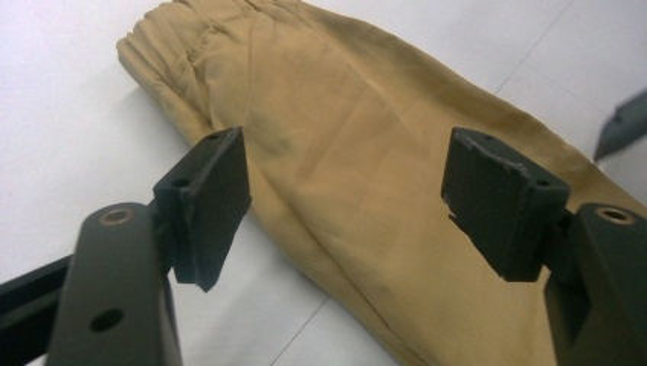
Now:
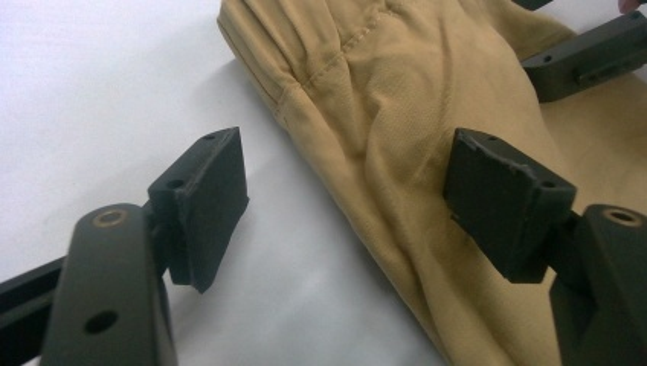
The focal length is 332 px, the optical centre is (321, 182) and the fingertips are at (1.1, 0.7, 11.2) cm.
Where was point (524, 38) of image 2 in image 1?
[345, 33]
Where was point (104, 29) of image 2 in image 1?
[52, 75]
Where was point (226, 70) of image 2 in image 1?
[135, 93]
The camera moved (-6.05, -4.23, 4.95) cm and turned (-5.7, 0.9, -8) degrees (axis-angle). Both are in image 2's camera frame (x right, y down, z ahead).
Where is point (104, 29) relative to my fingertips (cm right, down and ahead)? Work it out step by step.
Match in image 1: (52, 75)
Lens distortion: small
With the camera's turn undone = (52, 75) rotated by (5.7, -0.9, 8) degrees = (52, -4)
Parallax in x = 52 - 104 = -52 px
Pixels from centre = 52 - 321 = -269 px
Depth = (focal length * move right - pixels from centre * move ahead) / parallax = (332 * (-6.05) - (-269) * 4.95) / (-52) = (-2008.6 - (-1331.55)) / (-52) = -677.05 / (-52) = 13.0 cm
Right of the camera: about -8.6 cm
Down from the camera: about -6.1 cm
From the fingertips = (right, down, depth) - fingertips = (-8.6, -6.1, 13.0) - (1.1, 0.7, 11.2) = (-9.7, -6.8, 1.8) cm
Between the fingers? no
